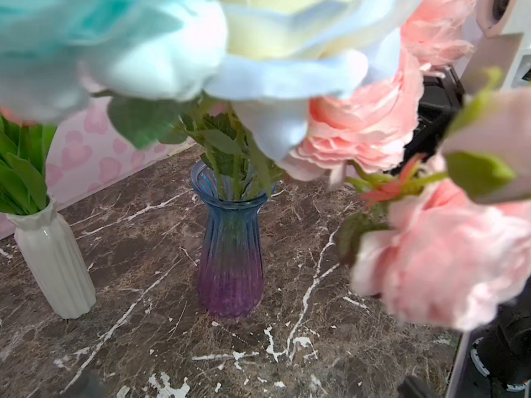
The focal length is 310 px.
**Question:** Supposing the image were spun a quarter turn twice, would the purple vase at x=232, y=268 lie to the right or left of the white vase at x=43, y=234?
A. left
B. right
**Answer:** A

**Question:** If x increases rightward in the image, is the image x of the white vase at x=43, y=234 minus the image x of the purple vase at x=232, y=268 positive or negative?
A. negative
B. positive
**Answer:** A

